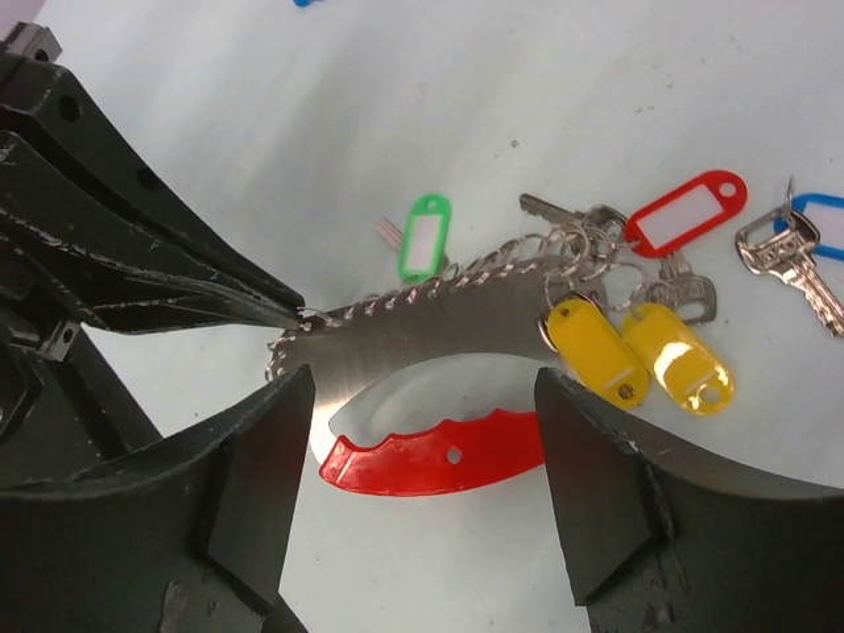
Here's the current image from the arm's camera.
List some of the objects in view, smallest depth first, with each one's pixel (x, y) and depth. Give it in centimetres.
- silver key: [786, 256]; 18.9 cm
- yellow key tag: [690, 373]; 19.0 cm
- silver key: [682, 288]; 20.3 cm
- red key tag: [707, 201]; 20.6 cm
- yellow key tag: [583, 338]; 20.7 cm
- silver key: [602, 216]; 22.3 cm
- metal key ring: [574, 265]; 22.4 cm
- metal key ring: [511, 249]; 24.0 cm
- green key tag: [421, 257]; 25.9 cm
- silver key: [392, 235]; 27.1 cm

